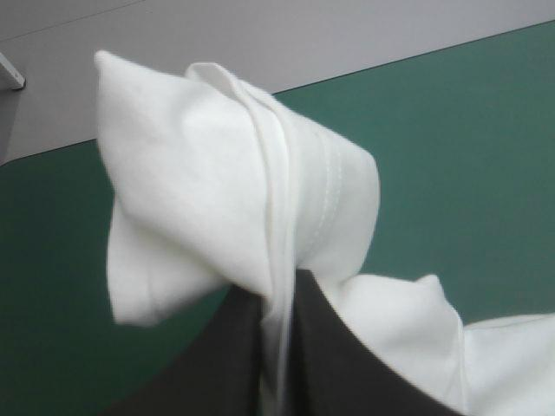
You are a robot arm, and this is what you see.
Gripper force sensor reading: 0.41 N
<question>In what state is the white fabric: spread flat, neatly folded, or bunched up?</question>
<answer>Bunched up</answer>
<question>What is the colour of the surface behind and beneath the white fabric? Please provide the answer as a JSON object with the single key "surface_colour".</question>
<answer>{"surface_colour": "dark green"}</answer>
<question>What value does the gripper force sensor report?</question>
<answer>The gripper force sensor reports 0.41 N.</answer>
<question>Can you tell how far the T-shirt at (x=235, y=191) is from the camera? No need to be exact. Write numbers in words.</question>
<answer>Five inches</answer>
<question>What's the camera depth reading for pixel (x=508, y=317)? No need to be exact. Write numbers in words.</question>
<answer>Thirteen inches</answer>
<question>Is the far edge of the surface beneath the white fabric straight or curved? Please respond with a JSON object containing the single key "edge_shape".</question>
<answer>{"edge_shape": "straight"}</answer>
